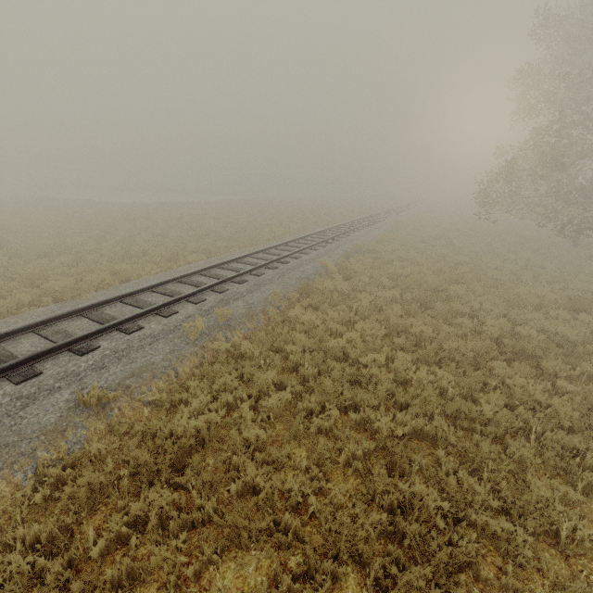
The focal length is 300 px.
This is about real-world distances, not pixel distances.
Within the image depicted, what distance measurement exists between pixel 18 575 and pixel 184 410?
2509 millimetres

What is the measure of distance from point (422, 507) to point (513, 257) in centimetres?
1787

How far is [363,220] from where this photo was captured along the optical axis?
2847 cm

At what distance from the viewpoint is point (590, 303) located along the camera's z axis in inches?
428

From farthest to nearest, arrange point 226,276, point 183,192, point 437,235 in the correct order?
point 183,192
point 437,235
point 226,276

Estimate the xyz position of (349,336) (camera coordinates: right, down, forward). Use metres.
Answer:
(1.45, 1.09, 8.05)

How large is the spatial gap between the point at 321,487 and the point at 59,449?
4024mm

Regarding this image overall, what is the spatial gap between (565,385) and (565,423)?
1.73 m

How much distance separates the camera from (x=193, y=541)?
3.73m

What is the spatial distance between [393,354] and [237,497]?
4.83 metres

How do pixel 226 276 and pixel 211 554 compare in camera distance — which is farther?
pixel 226 276

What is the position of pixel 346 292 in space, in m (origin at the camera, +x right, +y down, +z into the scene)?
(1.87, -0.16, 11.16)

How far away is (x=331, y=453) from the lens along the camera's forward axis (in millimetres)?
4660

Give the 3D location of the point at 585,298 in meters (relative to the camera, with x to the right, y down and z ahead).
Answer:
(10.30, 0.08, 10.58)

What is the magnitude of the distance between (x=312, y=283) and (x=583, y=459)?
29.0 ft

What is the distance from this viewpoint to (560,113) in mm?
15945

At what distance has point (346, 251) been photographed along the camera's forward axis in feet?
51.3

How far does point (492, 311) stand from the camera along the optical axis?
9.93 meters

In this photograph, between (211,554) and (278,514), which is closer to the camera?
(211,554)

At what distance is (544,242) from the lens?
21.9 metres

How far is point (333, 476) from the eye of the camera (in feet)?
15.3

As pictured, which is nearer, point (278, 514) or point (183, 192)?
point (278, 514)

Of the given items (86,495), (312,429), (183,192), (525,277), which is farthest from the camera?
(183,192)
